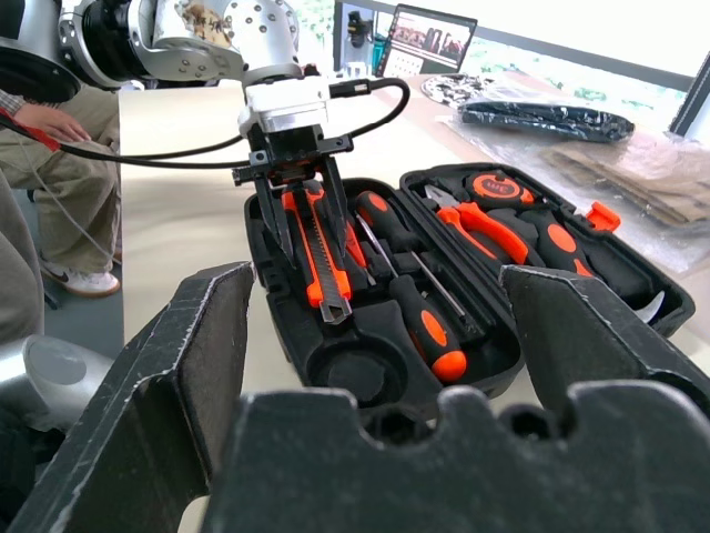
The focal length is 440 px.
Q: How far away from the viewer does the surface at (x=423, y=79) sit, in millimetres? No need to be exact. Don't use digits.
A: eight hundred twenty-seven millimetres
Q: How far is the surface at (x=173, y=245) from where the picture was taken, in millimetres? No need to be exact. Don't use digits.
A: three hundred sixty-six millimetres
Q: The screwdrivers at (x=421, y=310) from the surface at (x=605, y=508), distance, in millimetres? No need to be exact. Don't use digits.
A: two hundred fifty millimetres
Q: Which has the larger depth value, the surface at (x=605, y=508) or the screwdrivers at (x=421, y=310)?
A: the screwdrivers at (x=421, y=310)
